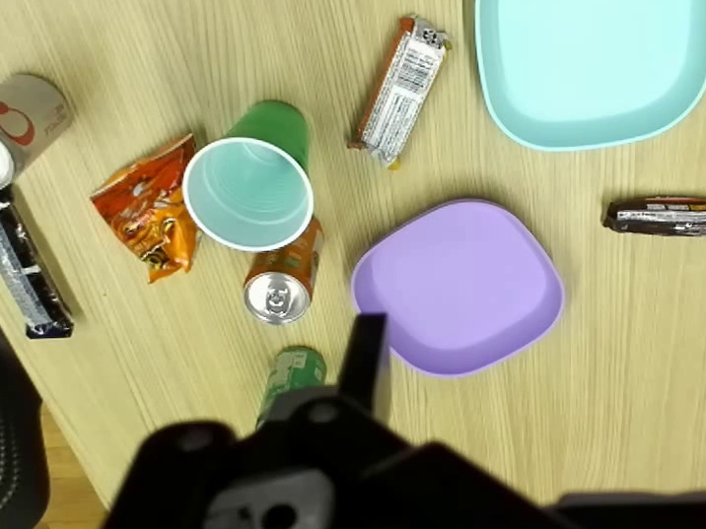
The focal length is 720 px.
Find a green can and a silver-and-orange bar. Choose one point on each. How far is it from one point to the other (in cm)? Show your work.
Green can: at (294, 368), depth ~ 72.1 cm
Silver-and-orange bar: at (401, 93), depth ~ 57.9 cm
Difference in the image plane ~ 27.1 cm
Depth difference = 72.1 - 57.9 = 14.2 cm
Total distance = sqrt(difference in the image plane**2 + depth difference**2) = sqrt(27.1**2 + 14.2**2) = 30.6 cm
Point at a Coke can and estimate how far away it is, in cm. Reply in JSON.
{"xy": [34, 112], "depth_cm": 54.6}
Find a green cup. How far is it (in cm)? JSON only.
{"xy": [279, 130], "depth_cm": 53.8}
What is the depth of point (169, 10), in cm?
56.2
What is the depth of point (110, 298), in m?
0.706
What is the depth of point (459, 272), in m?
0.705
